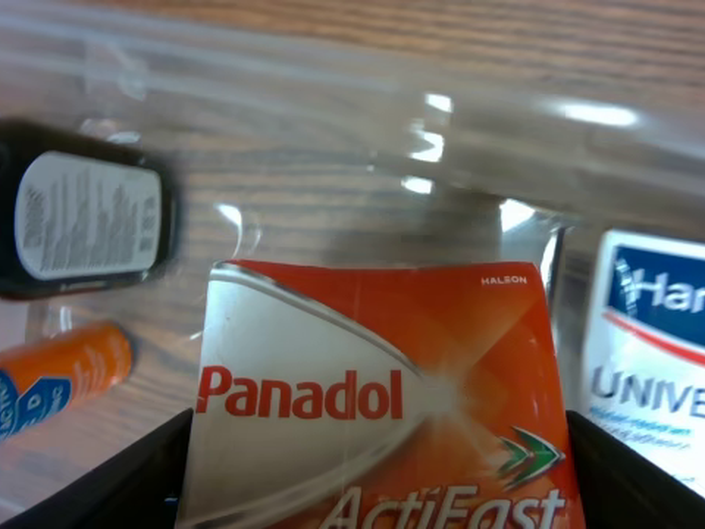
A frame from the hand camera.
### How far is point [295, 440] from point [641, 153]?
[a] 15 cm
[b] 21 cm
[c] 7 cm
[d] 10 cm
a

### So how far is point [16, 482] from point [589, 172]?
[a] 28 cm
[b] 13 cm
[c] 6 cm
a

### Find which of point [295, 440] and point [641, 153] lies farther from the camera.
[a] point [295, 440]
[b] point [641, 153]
b

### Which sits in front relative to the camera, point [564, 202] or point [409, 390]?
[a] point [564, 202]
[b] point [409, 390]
b

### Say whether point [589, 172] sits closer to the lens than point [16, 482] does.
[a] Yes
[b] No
a

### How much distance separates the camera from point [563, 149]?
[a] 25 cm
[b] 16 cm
b

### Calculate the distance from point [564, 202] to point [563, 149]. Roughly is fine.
2 cm

